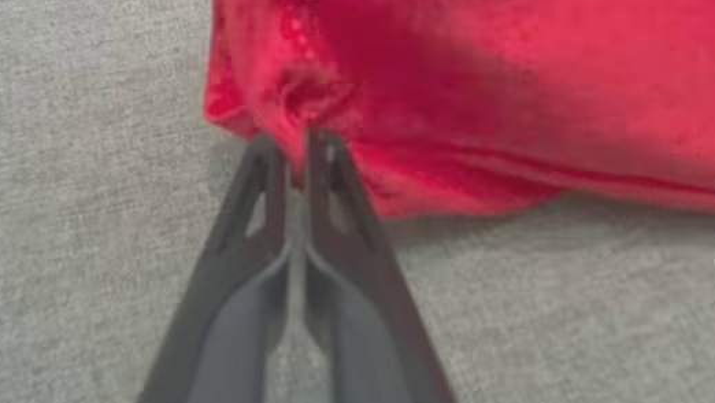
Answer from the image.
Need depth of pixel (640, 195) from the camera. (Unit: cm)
13.8 cm

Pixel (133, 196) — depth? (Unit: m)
0.131 m

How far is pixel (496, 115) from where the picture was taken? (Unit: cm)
12.2 cm

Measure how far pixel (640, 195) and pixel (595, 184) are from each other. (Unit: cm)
1.0 cm

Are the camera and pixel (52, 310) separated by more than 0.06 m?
yes

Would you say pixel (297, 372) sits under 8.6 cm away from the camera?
no

